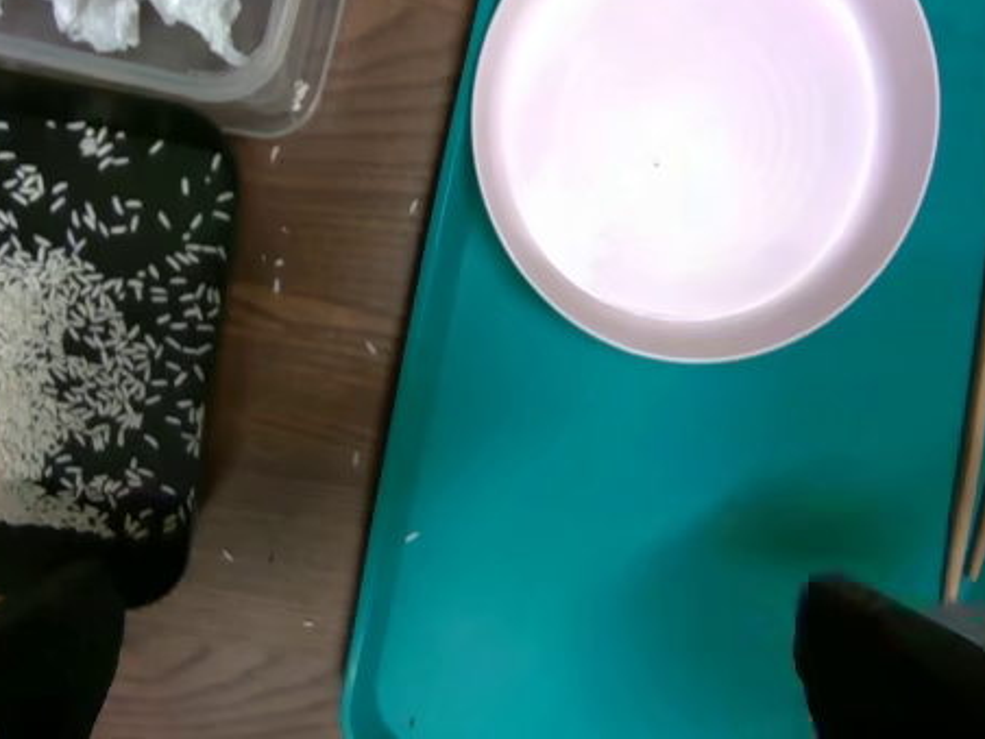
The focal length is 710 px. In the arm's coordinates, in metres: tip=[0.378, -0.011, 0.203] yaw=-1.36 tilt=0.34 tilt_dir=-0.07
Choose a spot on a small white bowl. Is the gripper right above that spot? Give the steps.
Small white bowl: at (709, 83)
Going straight down, the gripper lands at: (412, 368)
Offset right in the image ~ 0.121 m
Offset up in the image ~ 0.117 m
Image right, in the arm's axes = (cos(yaw), sin(yaw)) = (cos(-1.36), sin(-1.36)) = (0.209, -0.978)
Image up, in the arm's axes = (-sin(yaw), cos(yaw)) = (0.978, 0.209)
Move = offset right * image right + offset up * image up = 0.121 * (0.209, -0.978) + 0.117 * (0.978, 0.209) = (0.140, -0.094) m
Goal = tip + move = (0.378, -0.011) + (0.140, -0.094) = (0.518, -0.105) m
Distance to move = sqrt(0.140**2 + (-0.094)**2) = 0.169 m
Lined up (within 0.02 m)? 0.169 >= 0.02, so no
